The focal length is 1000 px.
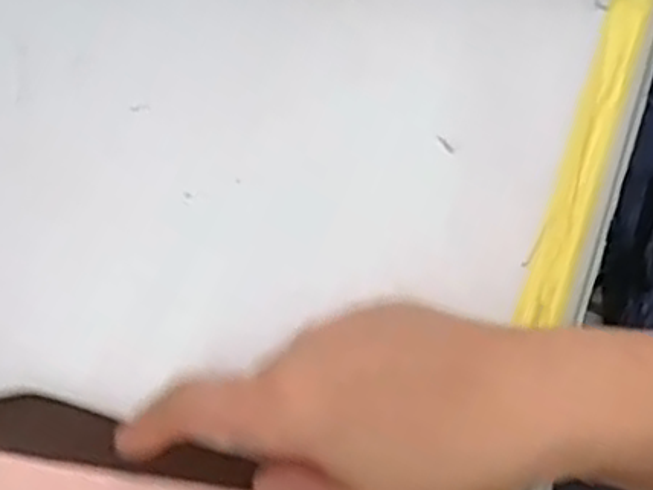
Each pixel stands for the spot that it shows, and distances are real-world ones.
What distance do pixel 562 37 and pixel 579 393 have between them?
0.229m

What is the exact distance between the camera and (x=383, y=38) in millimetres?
493

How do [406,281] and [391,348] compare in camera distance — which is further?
[406,281]

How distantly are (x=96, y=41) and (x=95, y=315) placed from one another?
0.140 m

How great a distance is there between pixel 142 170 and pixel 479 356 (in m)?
0.211

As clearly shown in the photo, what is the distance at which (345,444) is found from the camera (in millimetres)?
315

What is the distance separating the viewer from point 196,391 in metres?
0.343

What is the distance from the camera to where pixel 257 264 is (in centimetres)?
45.2

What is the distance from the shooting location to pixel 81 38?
0.511 meters

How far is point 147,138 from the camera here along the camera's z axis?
0.475 m

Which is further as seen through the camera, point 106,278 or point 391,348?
point 106,278

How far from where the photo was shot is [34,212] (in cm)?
47.5

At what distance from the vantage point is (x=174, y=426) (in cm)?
34.8

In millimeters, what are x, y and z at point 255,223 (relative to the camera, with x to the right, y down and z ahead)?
(-30, -9, 456)

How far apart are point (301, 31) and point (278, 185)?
8.6 centimetres

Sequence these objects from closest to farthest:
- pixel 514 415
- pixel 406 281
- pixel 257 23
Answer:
1. pixel 514 415
2. pixel 406 281
3. pixel 257 23

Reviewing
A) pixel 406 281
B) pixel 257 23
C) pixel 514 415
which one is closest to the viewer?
pixel 514 415

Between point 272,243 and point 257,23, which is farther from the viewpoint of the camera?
point 257,23

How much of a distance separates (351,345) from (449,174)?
0.146 m

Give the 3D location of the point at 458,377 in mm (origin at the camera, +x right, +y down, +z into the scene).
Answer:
(42, 42, 312)

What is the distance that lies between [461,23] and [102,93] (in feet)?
0.568

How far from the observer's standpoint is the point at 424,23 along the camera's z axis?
1.629 ft

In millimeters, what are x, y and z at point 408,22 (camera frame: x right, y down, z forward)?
(41, -109, 497)
